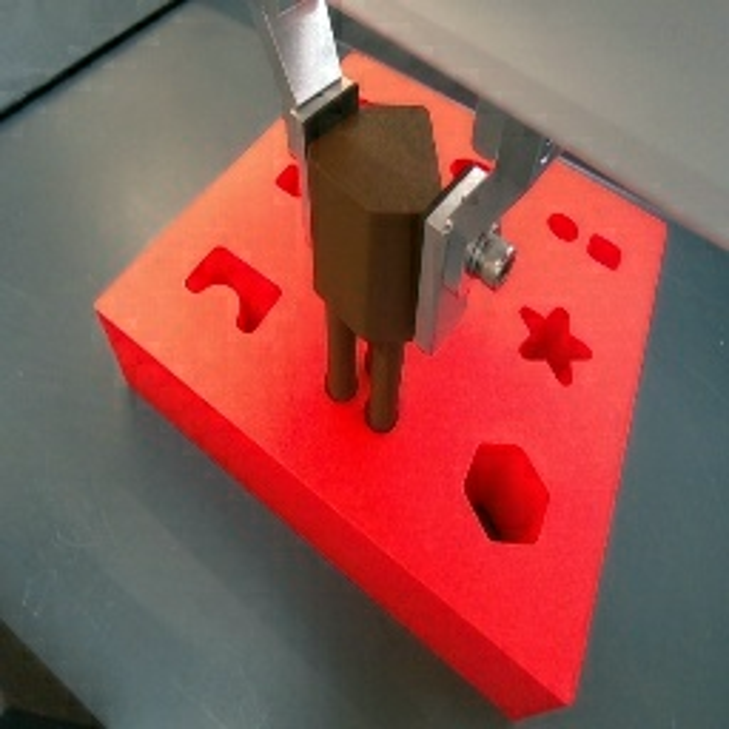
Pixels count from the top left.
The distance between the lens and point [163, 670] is 18 cm.
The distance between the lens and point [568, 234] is 26 cm.
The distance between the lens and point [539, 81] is 7 cm.
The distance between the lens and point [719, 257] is 34 cm.
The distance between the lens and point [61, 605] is 19 cm.
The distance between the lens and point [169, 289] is 21 cm.
